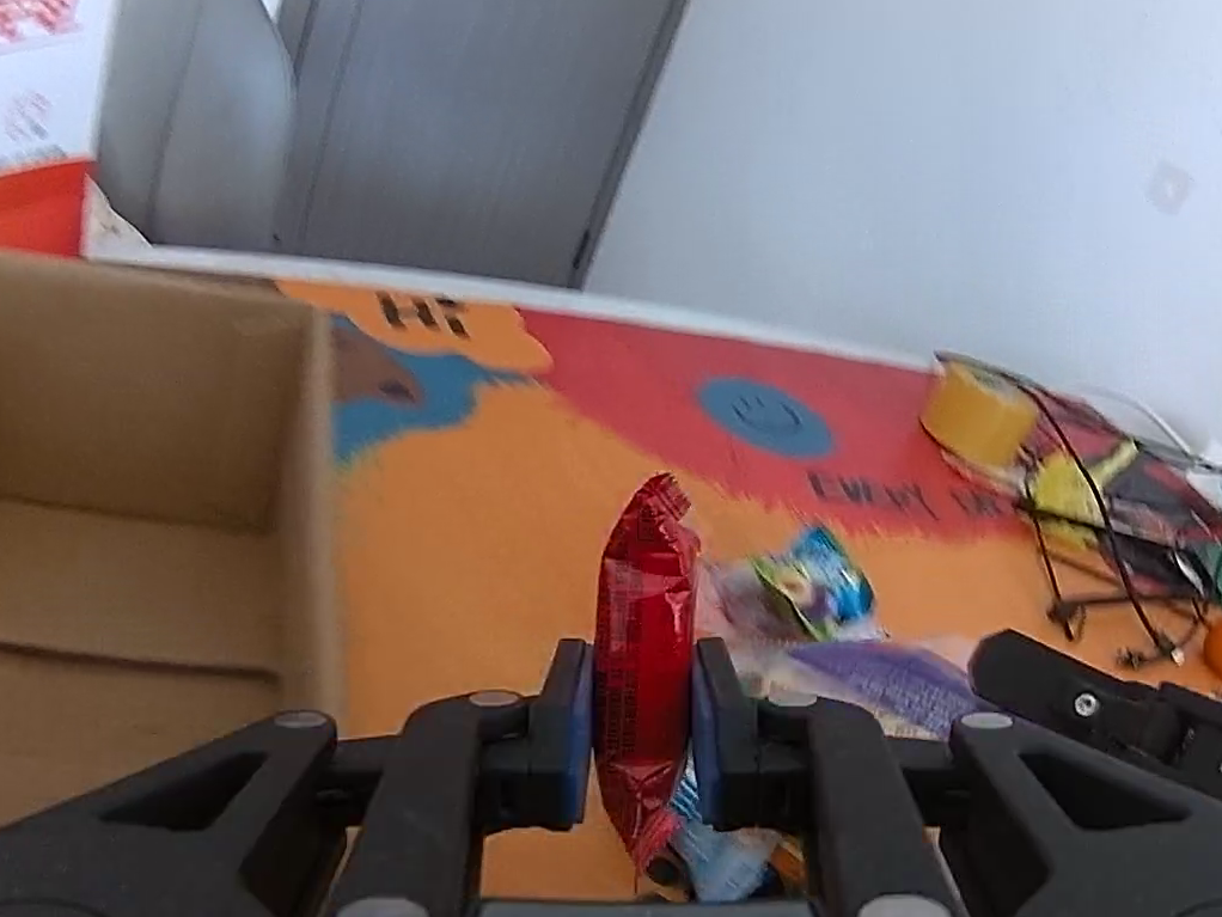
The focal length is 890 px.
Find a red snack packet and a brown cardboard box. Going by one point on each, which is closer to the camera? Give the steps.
Red snack packet: pixel (643, 616), depth ≈ 13.2 cm
Brown cardboard box: pixel (12, 545), depth ≈ 24.7 cm
Comparison: 13.2 < 24.7
Answer: red snack packet
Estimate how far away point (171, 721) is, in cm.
22.6
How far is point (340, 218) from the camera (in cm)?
186.5
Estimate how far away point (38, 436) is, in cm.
25.3
